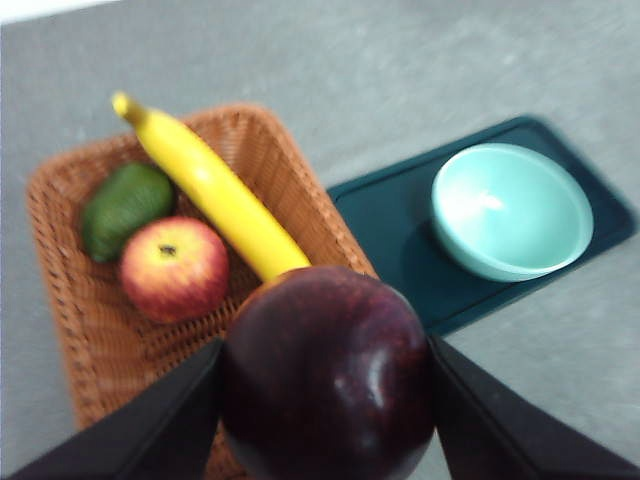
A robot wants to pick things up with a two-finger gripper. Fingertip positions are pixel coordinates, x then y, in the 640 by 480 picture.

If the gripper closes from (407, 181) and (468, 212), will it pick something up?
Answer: Yes

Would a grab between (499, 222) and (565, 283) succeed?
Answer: Yes

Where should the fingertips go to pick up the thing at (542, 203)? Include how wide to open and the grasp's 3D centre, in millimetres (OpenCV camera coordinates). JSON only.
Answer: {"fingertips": [[498, 233], [550, 291]], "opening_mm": 60, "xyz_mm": [159, 17, 370]}

